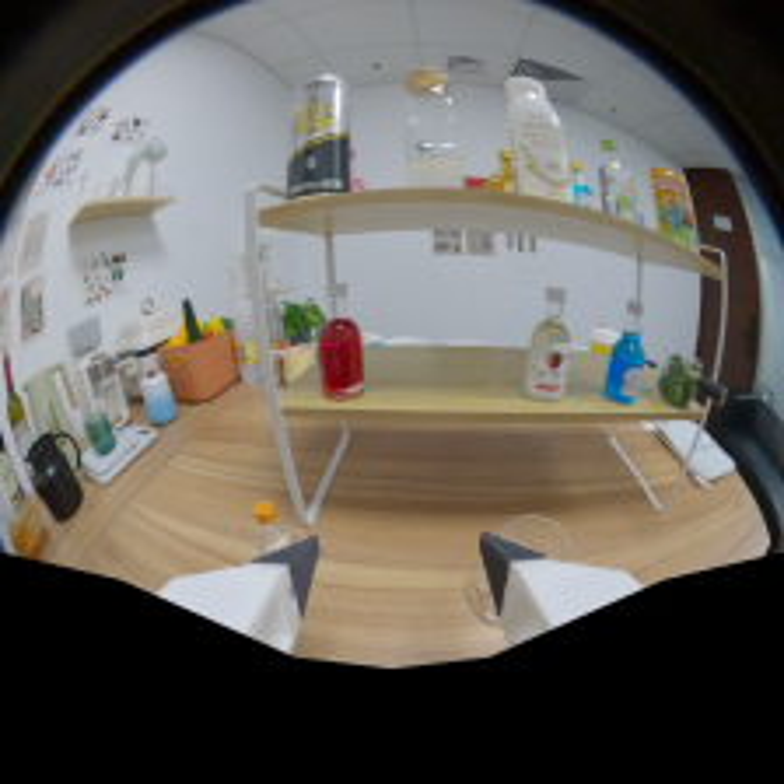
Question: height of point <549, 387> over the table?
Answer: ~6.9 inches

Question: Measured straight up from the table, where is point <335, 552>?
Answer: ~0.0 inches

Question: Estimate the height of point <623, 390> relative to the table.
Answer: ~6.9 inches

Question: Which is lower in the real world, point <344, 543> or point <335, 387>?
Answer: point <344, 543>

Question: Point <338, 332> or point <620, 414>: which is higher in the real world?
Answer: point <338, 332>

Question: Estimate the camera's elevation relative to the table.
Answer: ~10.8 inches

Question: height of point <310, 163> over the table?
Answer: ~14.3 inches

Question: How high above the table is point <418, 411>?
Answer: ~6.3 inches

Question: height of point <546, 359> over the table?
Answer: ~7.9 inches

